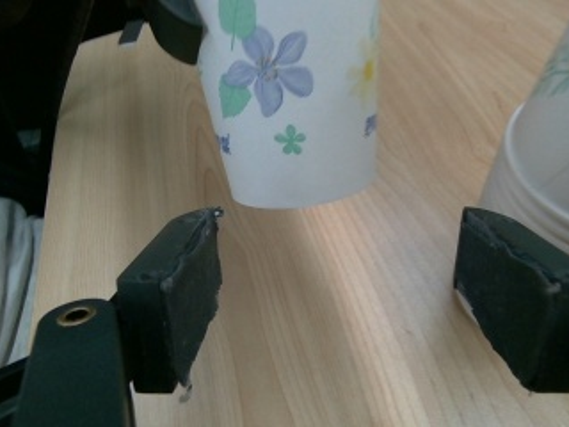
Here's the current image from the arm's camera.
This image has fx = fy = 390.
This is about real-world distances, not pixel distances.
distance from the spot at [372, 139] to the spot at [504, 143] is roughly 50 millimetres
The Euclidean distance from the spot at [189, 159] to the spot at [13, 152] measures 184 millimetres.
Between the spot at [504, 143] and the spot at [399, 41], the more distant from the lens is the spot at [399, 41].
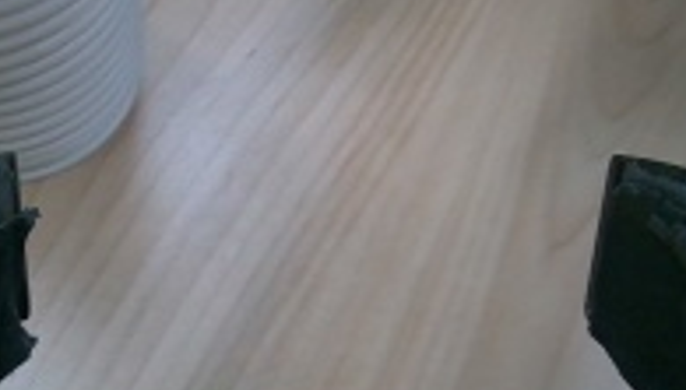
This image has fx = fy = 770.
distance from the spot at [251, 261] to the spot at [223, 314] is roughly 15 millimetres
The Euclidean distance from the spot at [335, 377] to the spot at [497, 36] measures 114 millimetres.
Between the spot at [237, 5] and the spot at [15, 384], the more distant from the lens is the spot at [237, 5].
